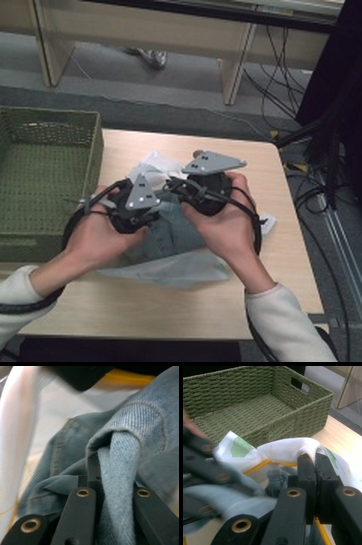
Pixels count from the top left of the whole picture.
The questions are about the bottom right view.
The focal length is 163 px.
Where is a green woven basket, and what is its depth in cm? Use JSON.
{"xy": [251, 407], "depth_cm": 53.8}
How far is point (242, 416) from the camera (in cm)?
50.2
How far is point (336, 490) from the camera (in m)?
0.07
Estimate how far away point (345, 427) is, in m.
0.55
